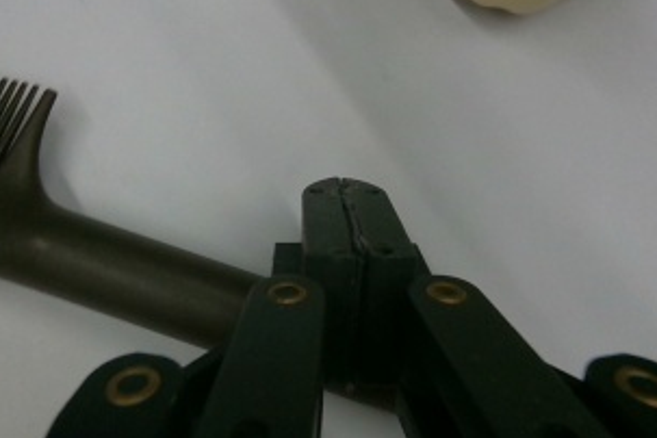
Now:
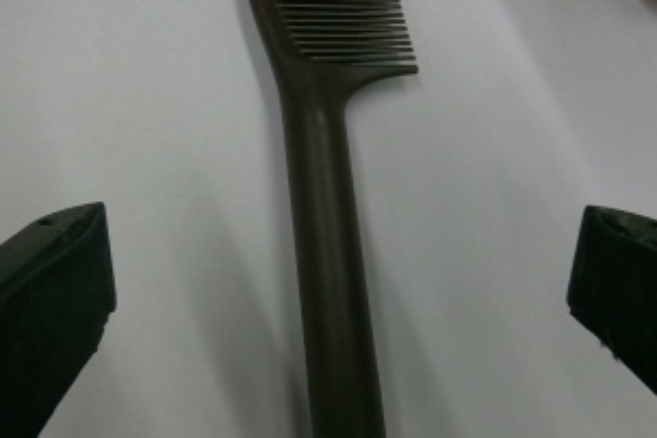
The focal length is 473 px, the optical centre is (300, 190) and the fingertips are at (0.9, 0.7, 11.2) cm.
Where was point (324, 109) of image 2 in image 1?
[35, 231]
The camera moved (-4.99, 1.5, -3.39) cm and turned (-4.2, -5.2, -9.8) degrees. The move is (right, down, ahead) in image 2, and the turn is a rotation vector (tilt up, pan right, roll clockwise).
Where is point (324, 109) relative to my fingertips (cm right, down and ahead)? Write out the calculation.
Same point in image 1: (35, 231)
Lens distortion: small
With the camera's turn undone = (35, 231) rotated by (4.2, 5.2, 9.8) degrees = (89, 155)
Shift in x = 89 - 324 = -235 px
Pixels from centre = 89 - 300 = -211 px
Depth = (focal length × move right - pixels from centre × move ahead) / shift = (473 × (-4.99) - (-211) × (-3.39)) / (-235) = (-2360.27 - 715.29) / (-235) = -3075.56 / (-235) = 13.1 cm
Right of the camera = (x - centre x) × depth / focal length = (324 - 300) × 13.1 / 473 = 0.7 cm
Down from the camera = (y - centre y) × depth / focal length = (109 - 190) × 13.1 / 473 = -2.2 cm
Offset = (right, down, depth) - fingertips = (0.7, -2.2, 13.1) - (0.9, 0.7, 11.2) = (-0.2, -2.9, 1.9) cm
Between the fingers? no
